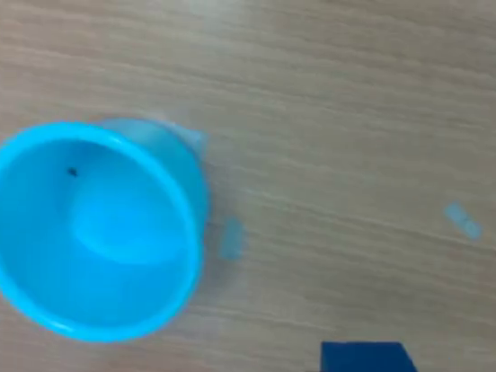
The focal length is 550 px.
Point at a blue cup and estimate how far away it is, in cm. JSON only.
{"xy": [93, 210], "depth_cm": 30.5}
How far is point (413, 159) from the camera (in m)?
0.287
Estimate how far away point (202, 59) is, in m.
0.279
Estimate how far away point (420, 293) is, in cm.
31.2
